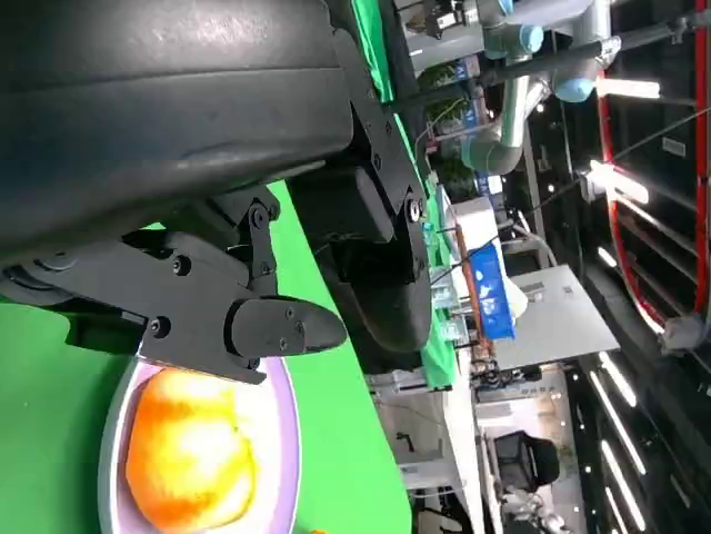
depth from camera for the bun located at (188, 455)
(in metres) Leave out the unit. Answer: 0.22
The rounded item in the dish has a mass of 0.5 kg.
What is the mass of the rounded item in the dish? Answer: The rounded item in the dish has a mass of 0.5 kg.
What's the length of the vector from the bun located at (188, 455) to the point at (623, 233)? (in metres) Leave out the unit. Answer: 6.37
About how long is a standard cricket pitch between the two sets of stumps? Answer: A standard cricket pitch is about 20 metres long between the stumps.
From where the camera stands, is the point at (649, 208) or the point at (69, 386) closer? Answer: point at (69, 386)
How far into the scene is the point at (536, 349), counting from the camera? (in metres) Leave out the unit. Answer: 1.34
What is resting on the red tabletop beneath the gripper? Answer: The tabletop is green, not red.
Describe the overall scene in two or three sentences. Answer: A black robotic gripper hangs over a bright green surface, close to a pale dish holding a rounded orange and yellow item. Behind it is a cluttered indoor workspace with an office chair, pipes and long ceiling lights. The background appears turned on its side.
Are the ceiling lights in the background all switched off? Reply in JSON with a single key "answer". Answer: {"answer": "no"}
